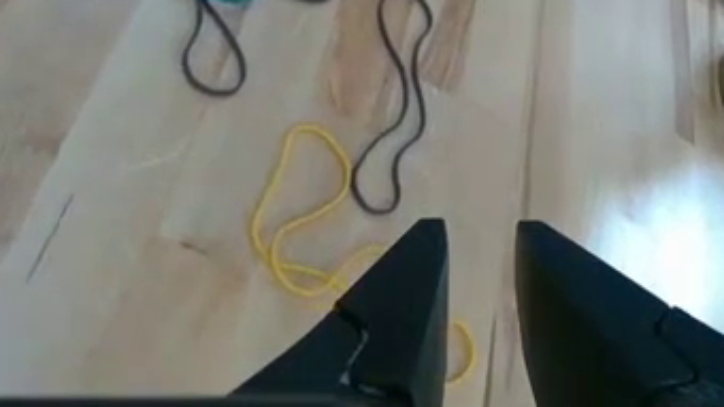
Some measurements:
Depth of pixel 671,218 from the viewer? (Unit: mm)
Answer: 471 mm, roughly.
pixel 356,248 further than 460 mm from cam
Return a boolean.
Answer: False
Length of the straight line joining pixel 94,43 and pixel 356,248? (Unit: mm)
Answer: Around 147 mm.
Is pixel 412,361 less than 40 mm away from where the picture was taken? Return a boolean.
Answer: False
